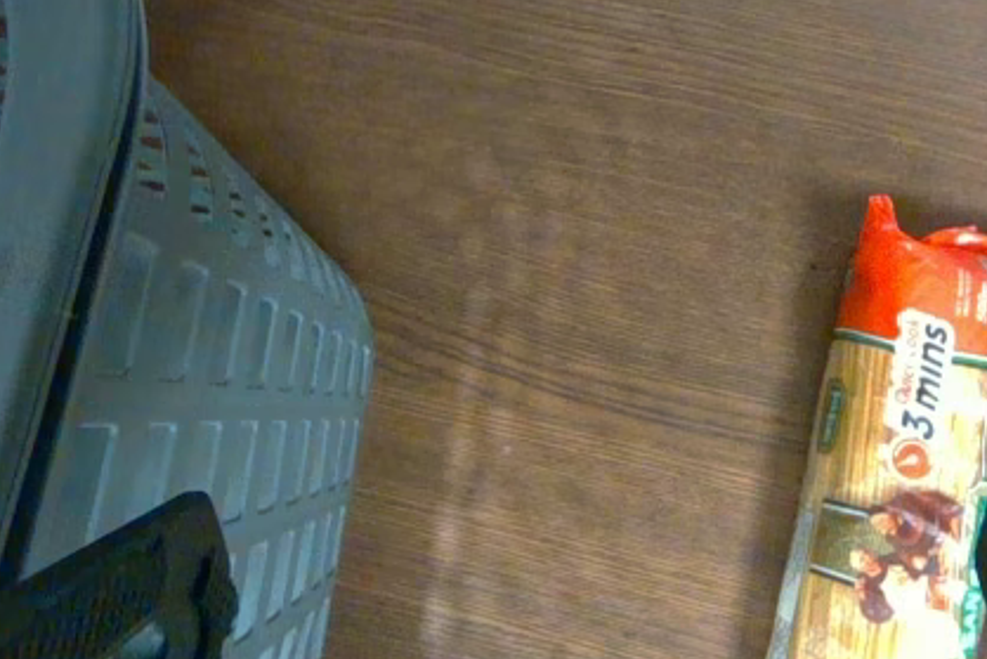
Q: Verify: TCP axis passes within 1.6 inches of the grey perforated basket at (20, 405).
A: No
